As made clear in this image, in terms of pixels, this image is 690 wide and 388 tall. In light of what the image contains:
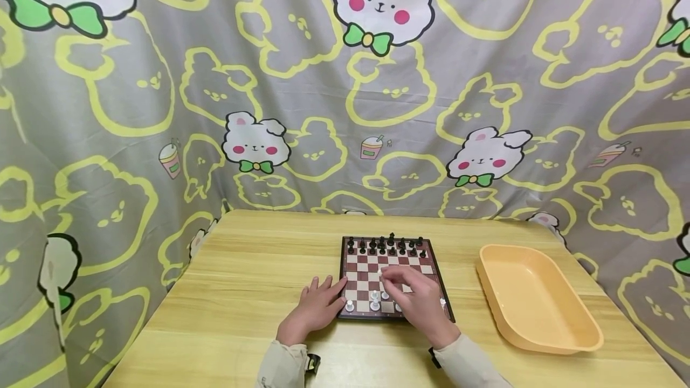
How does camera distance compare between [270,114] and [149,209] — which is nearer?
[149,209]

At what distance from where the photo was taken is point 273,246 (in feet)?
2.269

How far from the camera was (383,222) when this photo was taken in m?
0.788

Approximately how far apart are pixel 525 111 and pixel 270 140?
24.41 inches

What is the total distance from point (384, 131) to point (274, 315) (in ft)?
1.734

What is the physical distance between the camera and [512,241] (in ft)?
2.338

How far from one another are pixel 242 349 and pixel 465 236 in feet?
2.070

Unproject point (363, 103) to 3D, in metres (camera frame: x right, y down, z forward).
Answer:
(0.043, -0.231, 0.571)

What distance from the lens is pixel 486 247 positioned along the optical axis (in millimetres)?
585

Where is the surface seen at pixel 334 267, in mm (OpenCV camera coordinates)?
(-27, 202, 627)

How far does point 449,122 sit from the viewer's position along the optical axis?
0.603 metres

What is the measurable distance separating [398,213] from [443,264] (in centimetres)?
22.1

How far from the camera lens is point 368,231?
2.466ft

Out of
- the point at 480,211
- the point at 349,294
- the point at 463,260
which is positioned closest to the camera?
the point at 349,294

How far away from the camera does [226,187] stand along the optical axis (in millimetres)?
770

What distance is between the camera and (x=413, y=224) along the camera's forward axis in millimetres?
779

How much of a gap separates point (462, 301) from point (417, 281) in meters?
0.223

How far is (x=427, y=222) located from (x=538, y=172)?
0.326 m

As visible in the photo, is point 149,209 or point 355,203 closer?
point 149,209

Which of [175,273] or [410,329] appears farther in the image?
[175,273]

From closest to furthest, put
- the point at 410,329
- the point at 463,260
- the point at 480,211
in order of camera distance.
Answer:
the point at 410,329, the point at 463,260, the point at 480,211

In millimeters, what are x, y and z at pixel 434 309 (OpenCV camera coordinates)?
(142, 202, 398)

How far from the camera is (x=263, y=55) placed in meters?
0.505
